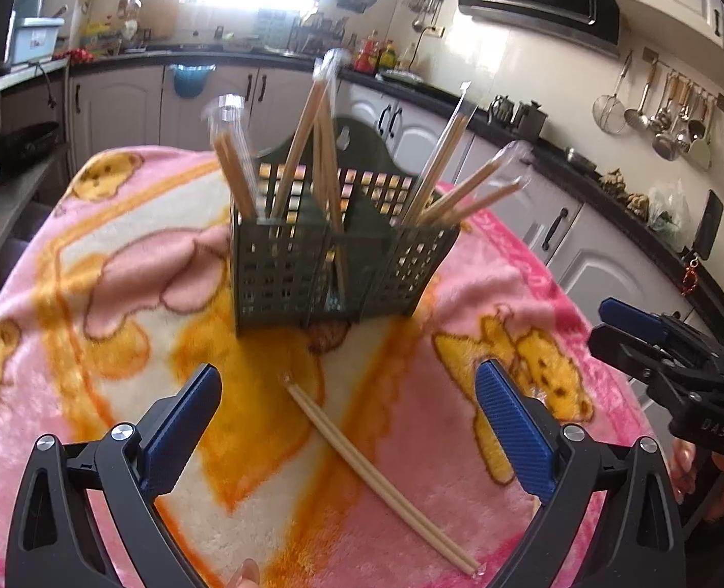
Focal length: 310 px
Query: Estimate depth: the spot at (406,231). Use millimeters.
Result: 231 millimeters
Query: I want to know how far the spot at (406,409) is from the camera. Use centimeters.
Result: 23 centimeters
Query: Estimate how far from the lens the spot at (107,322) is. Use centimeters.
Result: 20 centimeters
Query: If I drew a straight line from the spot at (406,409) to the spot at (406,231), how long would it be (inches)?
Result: 5 inches
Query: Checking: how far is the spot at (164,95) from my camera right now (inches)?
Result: 35 inches
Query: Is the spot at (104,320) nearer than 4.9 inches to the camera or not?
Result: No
